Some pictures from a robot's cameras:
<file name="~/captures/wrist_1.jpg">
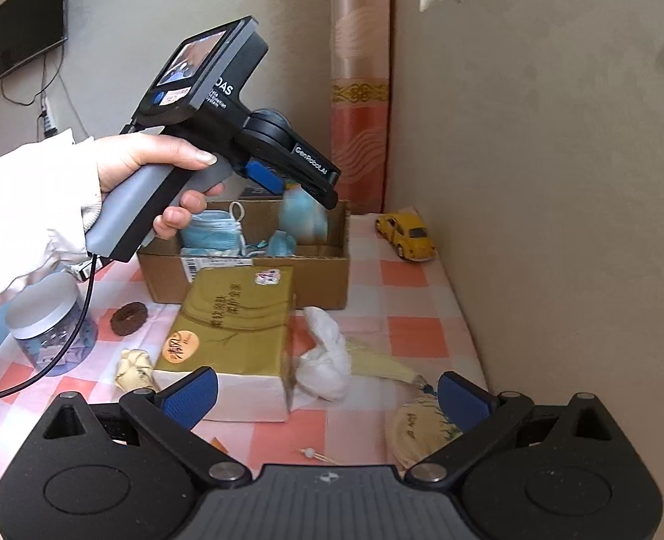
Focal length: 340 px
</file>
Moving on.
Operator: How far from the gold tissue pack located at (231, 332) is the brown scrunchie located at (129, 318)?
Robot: Roughly 0.165 m.
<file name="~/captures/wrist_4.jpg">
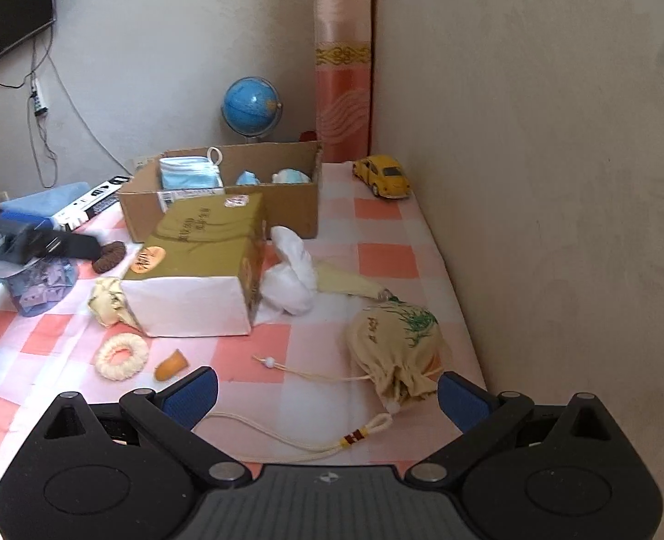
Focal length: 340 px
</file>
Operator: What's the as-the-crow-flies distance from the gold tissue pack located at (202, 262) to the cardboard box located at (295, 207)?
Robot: I'd say 0.133 m.
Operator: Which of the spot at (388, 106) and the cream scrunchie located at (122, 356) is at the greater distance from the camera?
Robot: That would be the spot at (388, 106).
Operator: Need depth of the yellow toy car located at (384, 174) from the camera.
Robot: I'd say 0.435 m.
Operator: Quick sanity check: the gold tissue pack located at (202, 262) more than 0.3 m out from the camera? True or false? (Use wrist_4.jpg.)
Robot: false
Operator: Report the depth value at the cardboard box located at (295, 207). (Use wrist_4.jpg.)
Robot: I'd estimate 0.337 m.
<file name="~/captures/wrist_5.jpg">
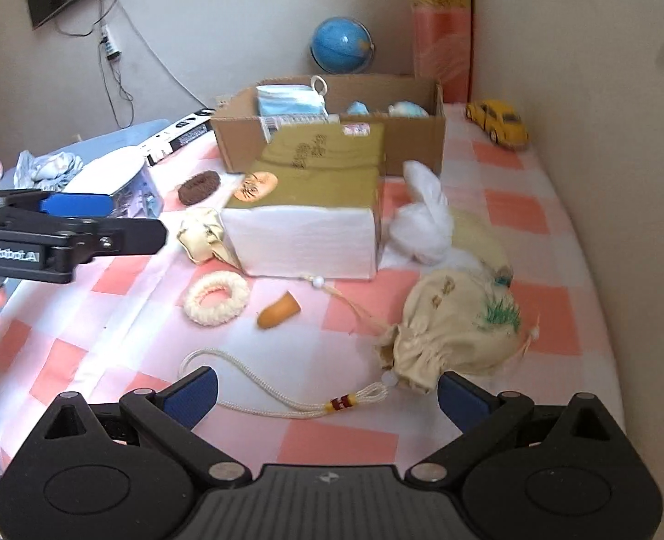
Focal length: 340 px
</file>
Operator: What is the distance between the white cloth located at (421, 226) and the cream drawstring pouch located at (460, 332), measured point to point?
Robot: Approximately 0.084 m.
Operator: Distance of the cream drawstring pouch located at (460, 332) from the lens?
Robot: That's 0.159 m.
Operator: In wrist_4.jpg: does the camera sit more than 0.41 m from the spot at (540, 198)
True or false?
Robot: false
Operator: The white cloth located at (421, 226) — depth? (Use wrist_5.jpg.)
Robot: I'd say 0.219 m.
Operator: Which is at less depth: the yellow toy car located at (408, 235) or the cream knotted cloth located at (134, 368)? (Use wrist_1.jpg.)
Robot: It's the cream knotted cloth.
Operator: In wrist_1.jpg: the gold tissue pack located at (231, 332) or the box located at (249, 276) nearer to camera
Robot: It looks like the gold tissue pack is nearer.
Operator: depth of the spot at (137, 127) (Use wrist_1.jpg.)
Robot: The camera is 0.215 m from the spot at (137, 127).
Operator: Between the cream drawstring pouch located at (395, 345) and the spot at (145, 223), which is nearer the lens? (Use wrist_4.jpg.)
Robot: the cream drawstring pouch located at (395, 345)
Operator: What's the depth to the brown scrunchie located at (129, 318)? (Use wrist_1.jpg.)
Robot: About 0.321 m from the camera.
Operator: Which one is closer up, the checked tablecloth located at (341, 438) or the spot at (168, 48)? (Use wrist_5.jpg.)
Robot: The checked tablecloth located at (341, 438) is nearer the lens.
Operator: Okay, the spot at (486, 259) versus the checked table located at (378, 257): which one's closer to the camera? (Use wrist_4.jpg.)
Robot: Looks like the spot at (486, 259).
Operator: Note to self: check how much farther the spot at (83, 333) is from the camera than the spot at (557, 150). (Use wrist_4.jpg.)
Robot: 0.101 m behind.
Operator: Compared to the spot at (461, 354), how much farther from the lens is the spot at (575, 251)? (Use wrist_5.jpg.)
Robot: The spot at (575, 251) is 0.073 m farther back.
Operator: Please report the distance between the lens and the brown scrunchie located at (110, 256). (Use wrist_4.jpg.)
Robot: 0.324 m, roughly.
